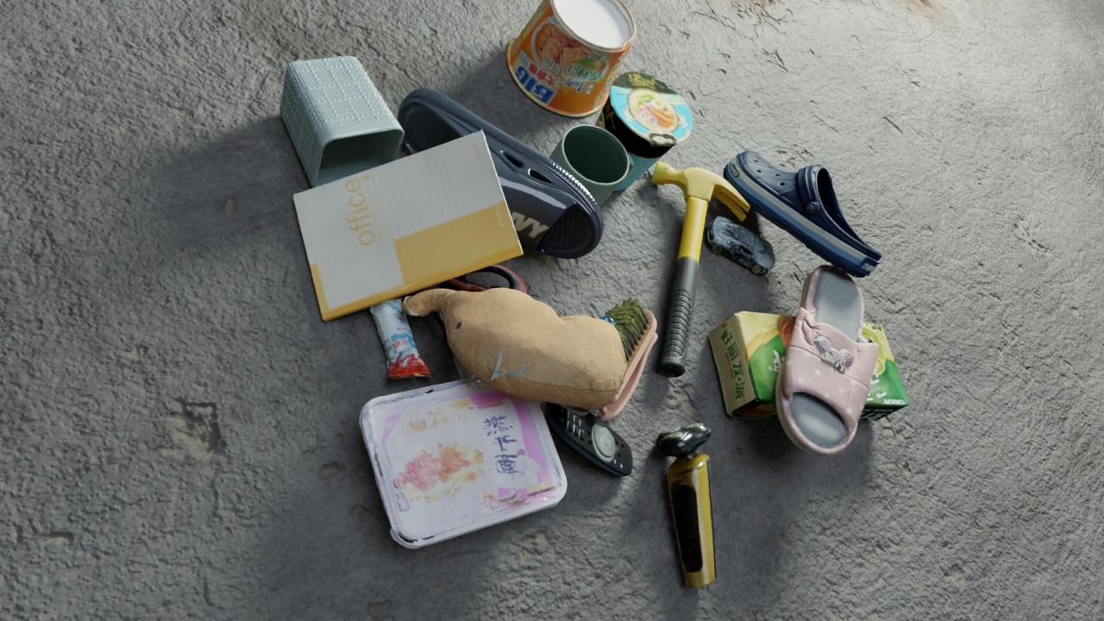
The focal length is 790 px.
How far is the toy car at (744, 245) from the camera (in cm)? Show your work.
Edges: (706, 228), (774, 263)
Physical span across the view ≈ 10.1 cm
Apparent span = √((774 - 706)² + (263 - 228)²) = 76 px
Distance from the camera = focal length · physical span / apparent span = 790 · 10.1 / 76 = 105.0 cm
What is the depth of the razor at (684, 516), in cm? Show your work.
Edges: (684, 426), (690, 588)
Physical span across the view ≈ 16.8 cm
Apparent span = √((690 - 684)² + (588 - 426)²) = 162 px
Distance from the camera = focal length · physical span / apparent span = 790 · 16.8 / 162 = 81.9 cm
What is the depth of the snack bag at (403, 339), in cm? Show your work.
Edges: (388, 300), (410, 378)
Physical span across the view ≈ 8.0 cm
Apparent span = √((410 - 388)² + (378 - 300)²) = 81 px
Distance from the camera = focal length · physical span / apparent span = 790 · 8.0 / 81 = 78.0 cm
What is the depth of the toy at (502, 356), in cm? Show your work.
Edges: (404, 304), (623, 379)
Physical span across the view ≈ 21.8 cm
Apparent span = √((623 - 404)² + (379 - 304)²) = 231 px
Distance from the camera = focal length · physical span / apparent span = 790 · 21.8 / 231 = 74.6 cm
